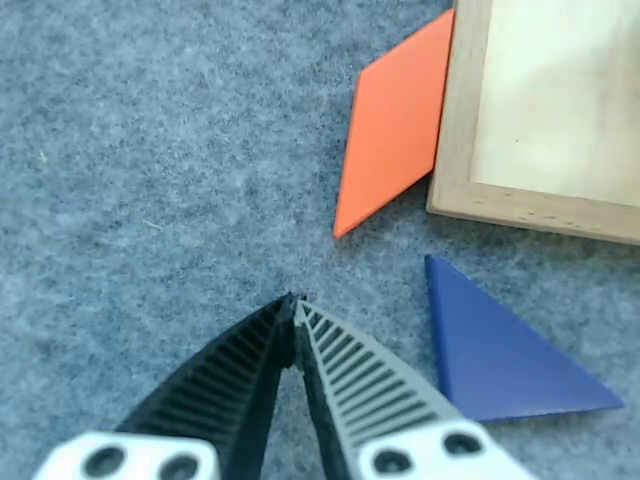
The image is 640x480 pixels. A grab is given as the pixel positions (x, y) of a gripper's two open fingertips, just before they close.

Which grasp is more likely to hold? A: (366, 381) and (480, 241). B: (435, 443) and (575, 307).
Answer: B

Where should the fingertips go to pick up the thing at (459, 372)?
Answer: [[433, 437], [546, 292]]

